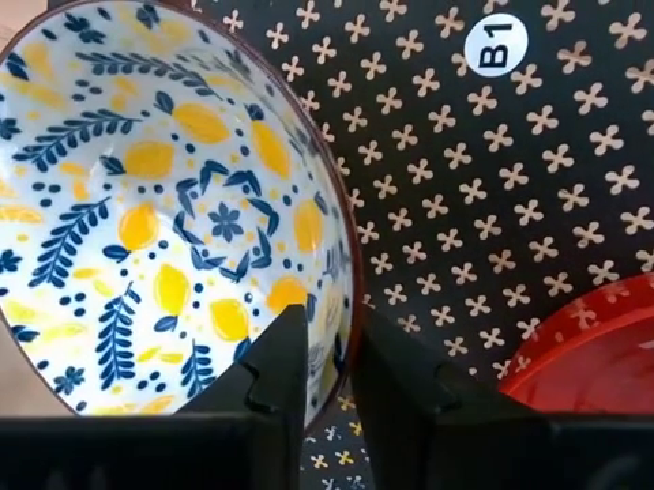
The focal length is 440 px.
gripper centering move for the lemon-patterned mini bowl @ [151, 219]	Left: 2.3 inches and up: 0.4 inches.
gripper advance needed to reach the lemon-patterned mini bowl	2.1 inches.
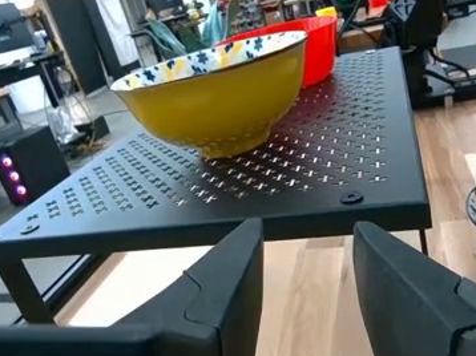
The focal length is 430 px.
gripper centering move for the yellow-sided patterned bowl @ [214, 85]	Left: 1.7 inches and up: 0.8 inches.
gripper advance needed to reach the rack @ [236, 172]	5.0 inches.
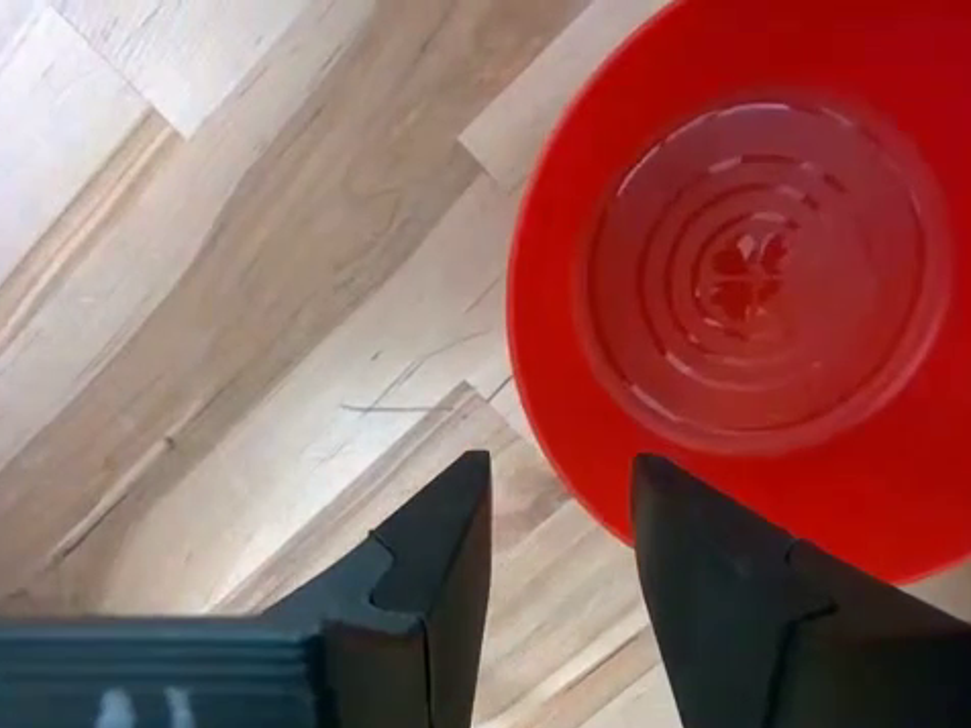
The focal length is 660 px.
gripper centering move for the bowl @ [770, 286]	Right: 2.3 inches and up: 0.7 inches.
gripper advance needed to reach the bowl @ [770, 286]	3.0 inches.
